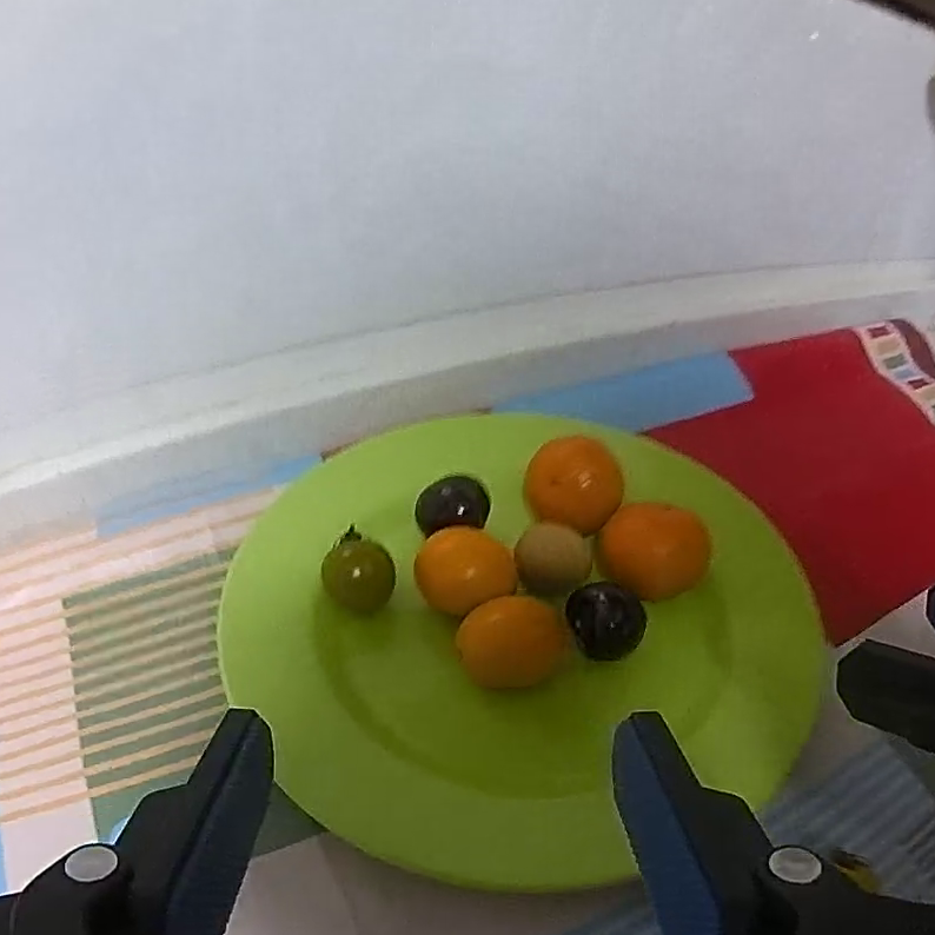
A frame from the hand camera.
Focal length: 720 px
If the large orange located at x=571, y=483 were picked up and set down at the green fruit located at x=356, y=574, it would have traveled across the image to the left.
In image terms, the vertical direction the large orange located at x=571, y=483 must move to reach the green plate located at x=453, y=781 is down.
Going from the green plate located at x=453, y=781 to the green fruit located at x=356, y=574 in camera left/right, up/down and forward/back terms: 34 mm left, 62 mm up and 39 mm forward.
